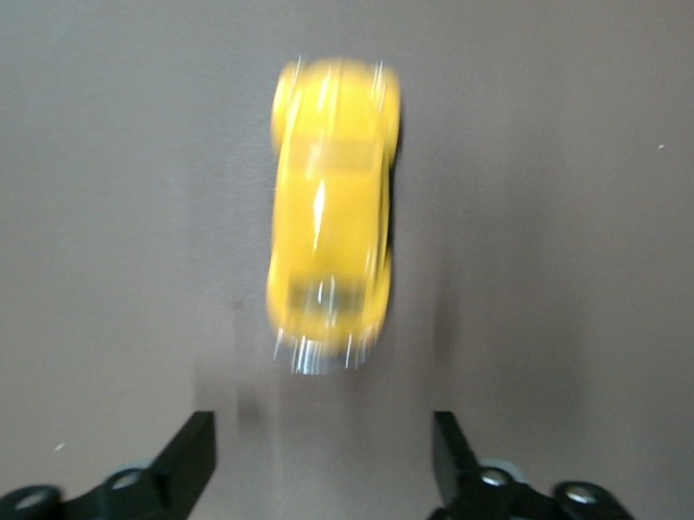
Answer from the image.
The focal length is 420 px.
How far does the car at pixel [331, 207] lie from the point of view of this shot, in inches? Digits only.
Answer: 5.6
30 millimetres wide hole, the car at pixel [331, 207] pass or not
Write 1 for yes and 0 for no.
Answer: 0
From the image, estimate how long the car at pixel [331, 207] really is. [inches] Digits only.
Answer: 5.1
